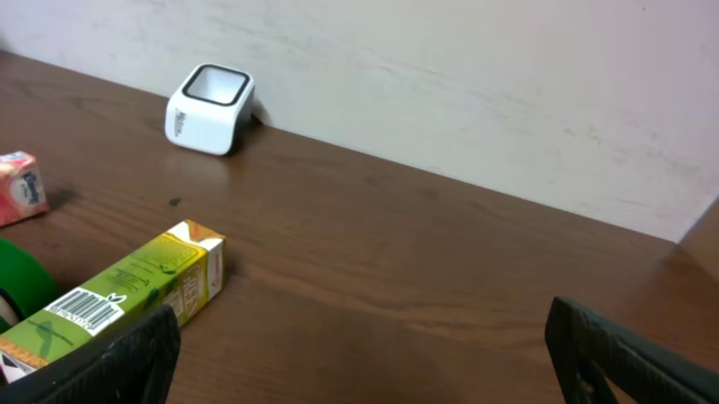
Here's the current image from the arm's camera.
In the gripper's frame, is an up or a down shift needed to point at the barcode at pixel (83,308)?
Down.
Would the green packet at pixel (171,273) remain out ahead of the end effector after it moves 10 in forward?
No.
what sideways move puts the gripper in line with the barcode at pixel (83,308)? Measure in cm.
14.8 cm left.
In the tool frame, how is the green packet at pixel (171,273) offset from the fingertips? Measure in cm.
11.9 cm left / 6.8 cm down / 11.9 cm forward.
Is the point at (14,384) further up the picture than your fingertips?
No.
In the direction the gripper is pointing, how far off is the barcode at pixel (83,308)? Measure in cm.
8.1 cm.
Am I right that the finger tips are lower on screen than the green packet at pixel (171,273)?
Yes.
